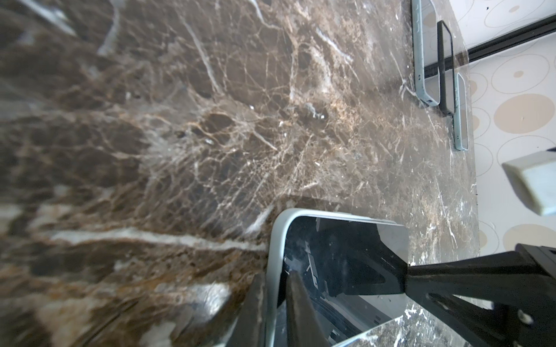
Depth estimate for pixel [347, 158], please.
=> 6.1in
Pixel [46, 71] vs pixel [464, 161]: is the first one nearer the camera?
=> yes
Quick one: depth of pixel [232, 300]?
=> 3.6in
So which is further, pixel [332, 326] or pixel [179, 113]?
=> pixel [332, 326]
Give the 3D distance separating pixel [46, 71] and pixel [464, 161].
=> 25.6in
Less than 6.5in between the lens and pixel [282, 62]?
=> yes
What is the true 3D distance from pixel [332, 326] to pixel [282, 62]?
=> 6.0in
